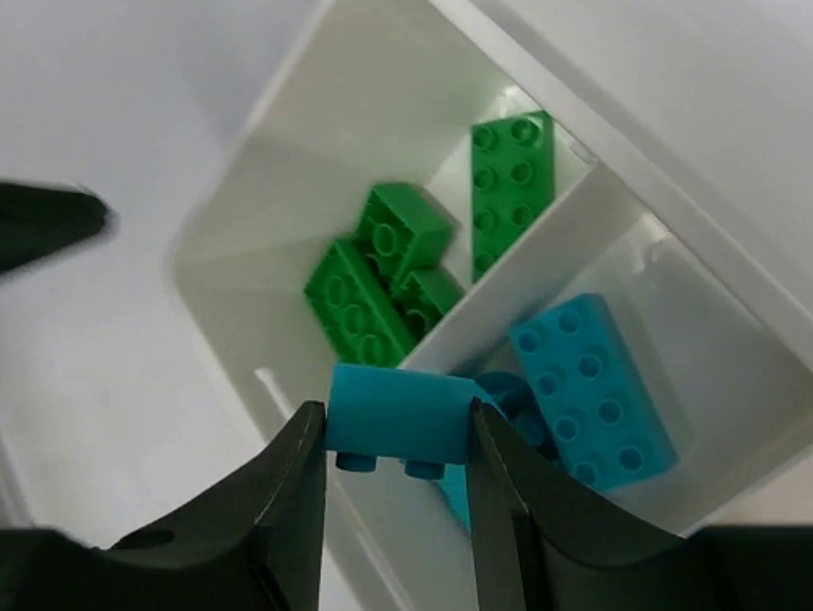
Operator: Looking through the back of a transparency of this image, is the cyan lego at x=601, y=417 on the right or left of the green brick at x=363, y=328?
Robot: Left.
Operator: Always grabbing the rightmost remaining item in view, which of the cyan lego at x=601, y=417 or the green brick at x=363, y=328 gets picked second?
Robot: The green brick.
